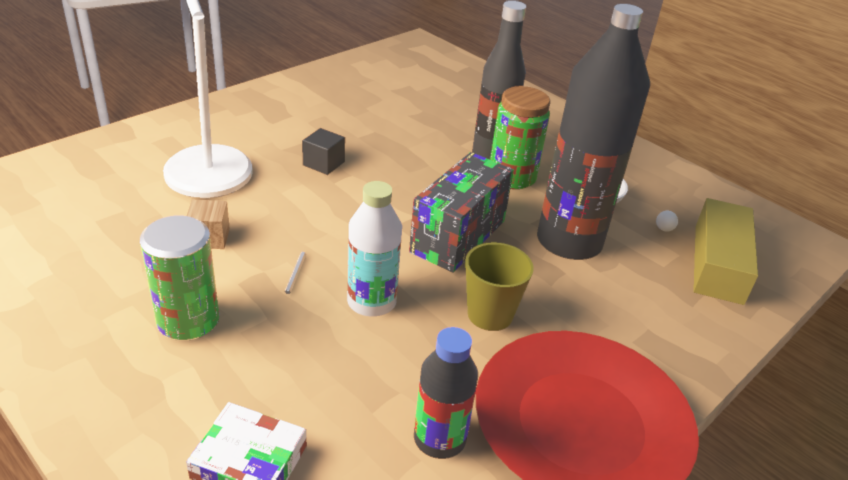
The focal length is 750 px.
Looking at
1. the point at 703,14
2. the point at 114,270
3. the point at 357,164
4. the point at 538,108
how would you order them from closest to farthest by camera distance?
the point at 114,270 → the point at 538,108 → the point at 357,164 → the point at 703,14

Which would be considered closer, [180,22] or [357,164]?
[357,164]

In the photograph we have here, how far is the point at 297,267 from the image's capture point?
0.89m

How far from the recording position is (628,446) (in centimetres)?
73.1

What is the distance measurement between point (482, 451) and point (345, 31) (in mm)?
2763

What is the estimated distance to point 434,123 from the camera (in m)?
1.20

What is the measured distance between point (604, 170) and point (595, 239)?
106 millimetres

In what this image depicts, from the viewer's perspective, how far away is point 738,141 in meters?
2.17

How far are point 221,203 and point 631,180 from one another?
590 mm

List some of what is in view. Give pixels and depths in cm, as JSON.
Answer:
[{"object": "bottle", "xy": [595, 140], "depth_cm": 85.2}]

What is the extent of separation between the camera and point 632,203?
1069 millimetres

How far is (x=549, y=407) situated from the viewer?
76.1 centimetres

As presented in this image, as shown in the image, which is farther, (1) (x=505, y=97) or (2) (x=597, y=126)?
(1) (x=505, y=97)

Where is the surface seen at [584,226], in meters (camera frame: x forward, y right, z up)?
(0.925, 0.197, 0.017)

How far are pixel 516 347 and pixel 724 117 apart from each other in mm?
1638

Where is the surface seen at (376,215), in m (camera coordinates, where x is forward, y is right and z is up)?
(0.777, -0.049, 0.025)

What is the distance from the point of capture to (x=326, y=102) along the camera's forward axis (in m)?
1.23

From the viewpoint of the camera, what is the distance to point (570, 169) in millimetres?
888
